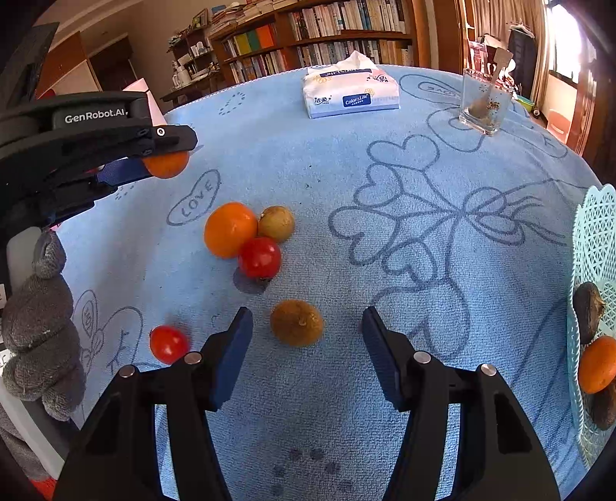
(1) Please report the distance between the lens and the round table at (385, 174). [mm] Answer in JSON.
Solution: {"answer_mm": 185}
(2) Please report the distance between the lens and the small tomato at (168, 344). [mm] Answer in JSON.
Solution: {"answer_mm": 119}
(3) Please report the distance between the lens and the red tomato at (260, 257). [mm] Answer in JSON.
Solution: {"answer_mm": 141}
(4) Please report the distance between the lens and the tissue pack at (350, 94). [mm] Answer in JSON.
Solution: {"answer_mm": 245}
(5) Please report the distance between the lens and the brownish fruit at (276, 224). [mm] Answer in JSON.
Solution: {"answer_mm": 153}
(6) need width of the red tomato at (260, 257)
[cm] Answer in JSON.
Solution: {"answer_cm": 2.8}
